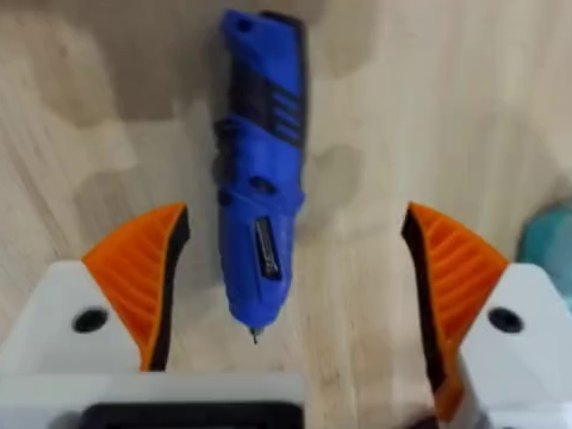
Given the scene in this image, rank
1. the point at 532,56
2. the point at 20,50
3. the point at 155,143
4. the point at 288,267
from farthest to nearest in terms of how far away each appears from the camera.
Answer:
the point at 532,56, the point at 288,267, the point at 155,143, the point at 20,50

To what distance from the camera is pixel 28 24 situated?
20.4cm

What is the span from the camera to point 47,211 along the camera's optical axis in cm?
25.0

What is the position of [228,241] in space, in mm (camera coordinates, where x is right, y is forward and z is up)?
(-35, 266, -16)

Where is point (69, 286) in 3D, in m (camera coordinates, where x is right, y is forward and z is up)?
(-0.071, 0.144, -0.024)

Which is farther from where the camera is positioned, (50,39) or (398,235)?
(398,235)

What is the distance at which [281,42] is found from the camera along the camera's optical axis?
211 millimetres

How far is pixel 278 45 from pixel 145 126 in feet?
0.292

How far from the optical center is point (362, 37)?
0.264 m

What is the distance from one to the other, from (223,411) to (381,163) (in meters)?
0.246

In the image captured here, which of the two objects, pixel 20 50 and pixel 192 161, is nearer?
pixel 20 50

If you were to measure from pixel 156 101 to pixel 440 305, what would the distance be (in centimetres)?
18.1

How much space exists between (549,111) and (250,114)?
0.264 m

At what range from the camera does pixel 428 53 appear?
28.5 centimetres

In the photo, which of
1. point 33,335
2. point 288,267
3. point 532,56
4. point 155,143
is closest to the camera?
point 33,335

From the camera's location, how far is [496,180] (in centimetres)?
36.7

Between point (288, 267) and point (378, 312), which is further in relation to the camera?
point (378, 312)

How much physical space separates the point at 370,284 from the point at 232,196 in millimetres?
178

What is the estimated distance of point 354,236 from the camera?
1.122 feet

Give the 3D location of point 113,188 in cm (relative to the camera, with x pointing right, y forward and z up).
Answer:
(-10.1, 25.7, 1.5)

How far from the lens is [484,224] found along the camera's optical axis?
1.274 feet

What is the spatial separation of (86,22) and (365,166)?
7.63 inches

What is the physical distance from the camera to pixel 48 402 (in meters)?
0.104
